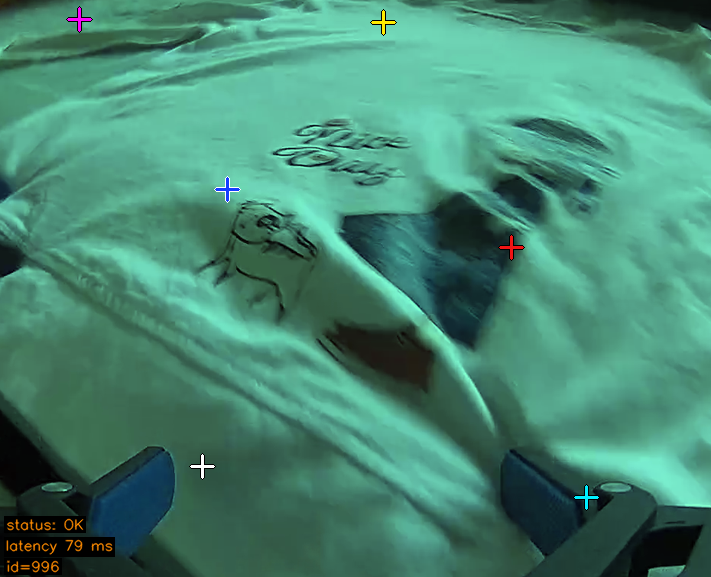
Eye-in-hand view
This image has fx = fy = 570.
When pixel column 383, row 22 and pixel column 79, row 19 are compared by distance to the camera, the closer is pixel column 383, row 22.
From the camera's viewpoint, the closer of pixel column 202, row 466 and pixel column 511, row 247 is pixel column 202, row 466.
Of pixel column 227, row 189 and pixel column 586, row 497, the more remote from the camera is pixel column 227, row 189.
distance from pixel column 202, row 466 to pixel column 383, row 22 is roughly 418 millimetres
